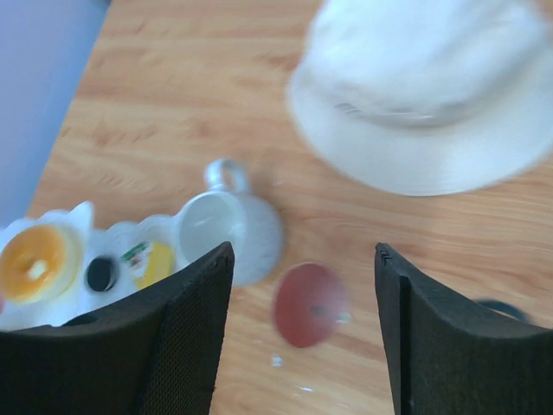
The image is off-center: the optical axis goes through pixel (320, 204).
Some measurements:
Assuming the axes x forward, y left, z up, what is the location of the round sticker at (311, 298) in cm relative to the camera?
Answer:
(38.4, 0.9, -9.6)
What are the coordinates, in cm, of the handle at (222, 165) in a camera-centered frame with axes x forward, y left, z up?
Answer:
(38.4, 10.0, 4.0)
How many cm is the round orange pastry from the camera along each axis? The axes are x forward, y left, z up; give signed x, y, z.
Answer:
(30.9, 23.5, -4.7)
